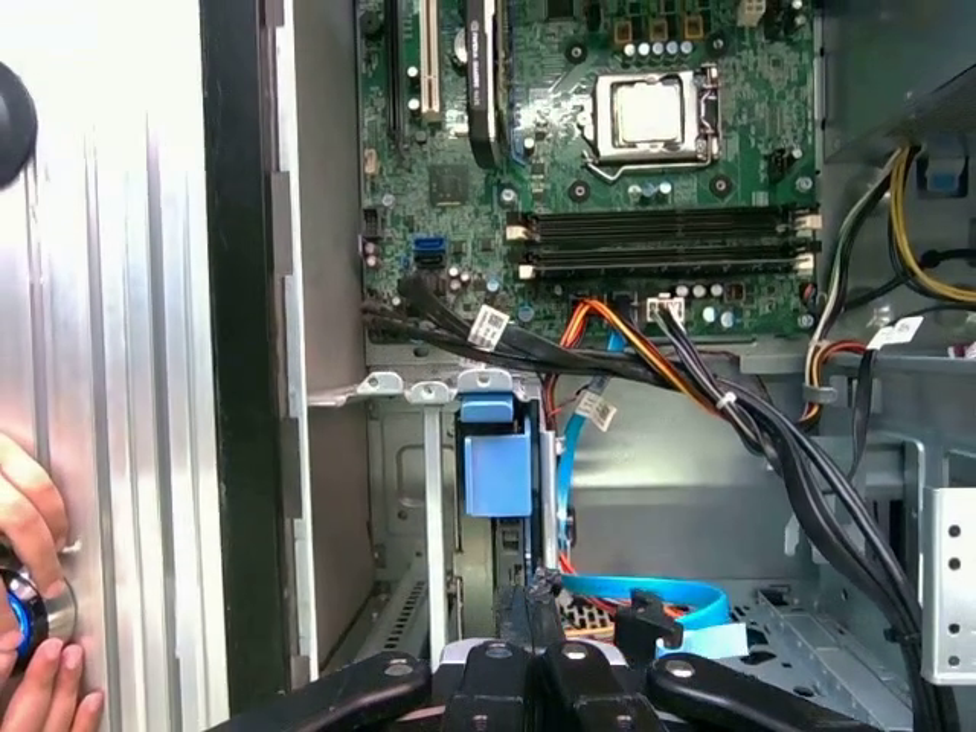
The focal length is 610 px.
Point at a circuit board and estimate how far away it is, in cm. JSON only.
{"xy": [432, 197], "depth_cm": 33.2}
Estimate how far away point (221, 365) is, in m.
0.182
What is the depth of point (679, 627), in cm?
14.7
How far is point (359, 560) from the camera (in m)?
0.315
